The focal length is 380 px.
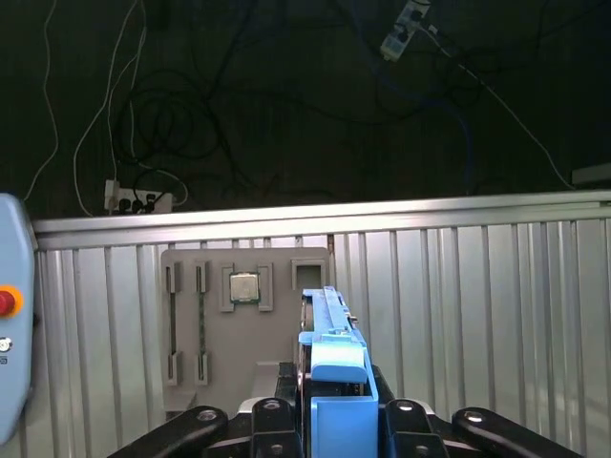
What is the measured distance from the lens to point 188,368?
0.462 metres

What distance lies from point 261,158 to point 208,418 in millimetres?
1252

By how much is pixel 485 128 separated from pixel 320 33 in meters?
0.675

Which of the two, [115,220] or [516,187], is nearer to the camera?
[115,220]

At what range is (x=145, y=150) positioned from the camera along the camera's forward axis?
4.254ft

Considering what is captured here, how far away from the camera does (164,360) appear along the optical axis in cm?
45.4

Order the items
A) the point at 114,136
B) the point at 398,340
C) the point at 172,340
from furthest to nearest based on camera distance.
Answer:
the point at 114,136 → the point at 398,340 → the point at 172,340

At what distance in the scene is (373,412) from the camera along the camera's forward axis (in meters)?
0.117

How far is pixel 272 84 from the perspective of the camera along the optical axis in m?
1.307

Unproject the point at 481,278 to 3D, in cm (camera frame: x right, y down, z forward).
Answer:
(22.9, 5.7, 48.9)

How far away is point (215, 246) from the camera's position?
1.552ft

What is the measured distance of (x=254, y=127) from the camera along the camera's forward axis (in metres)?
1.307

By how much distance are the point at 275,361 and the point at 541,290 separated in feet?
1.179

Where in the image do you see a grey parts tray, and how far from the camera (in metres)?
(244,315), 0.467 metres

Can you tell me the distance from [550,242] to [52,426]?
0.679 m

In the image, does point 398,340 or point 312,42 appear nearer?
point 398,340

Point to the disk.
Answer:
(329, 329)

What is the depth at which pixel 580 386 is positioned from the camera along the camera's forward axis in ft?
1.624

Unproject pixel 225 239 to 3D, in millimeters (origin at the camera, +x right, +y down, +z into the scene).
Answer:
(-101, 6, 476)
